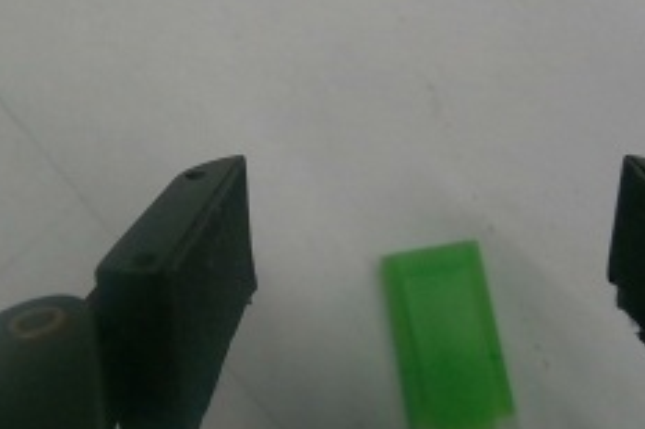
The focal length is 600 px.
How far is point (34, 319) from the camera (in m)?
0.07
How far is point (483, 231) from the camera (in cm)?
15.3
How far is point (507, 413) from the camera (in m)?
0.13
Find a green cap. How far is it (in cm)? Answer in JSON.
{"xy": [455, 380], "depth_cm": 12.9}
